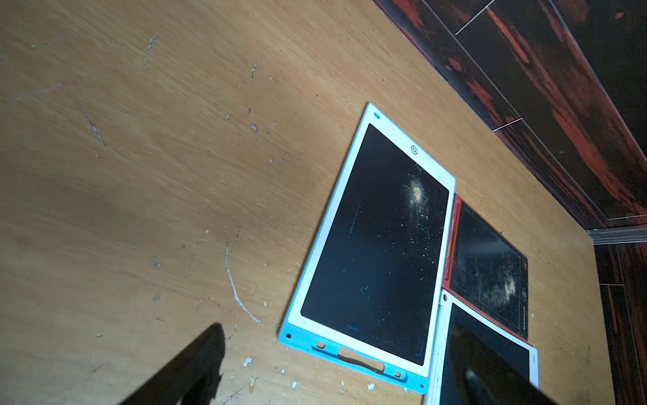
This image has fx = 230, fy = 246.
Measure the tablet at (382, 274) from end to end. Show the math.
Actual size ~ 28.7 cm
Endpoints: (350, 367), (426, 153)
Apparent size = sqrt((426 - 350)**2 + (367 - 153)**2) = 227 px
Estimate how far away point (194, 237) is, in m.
0.182
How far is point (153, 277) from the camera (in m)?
0.164
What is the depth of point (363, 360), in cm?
23.0
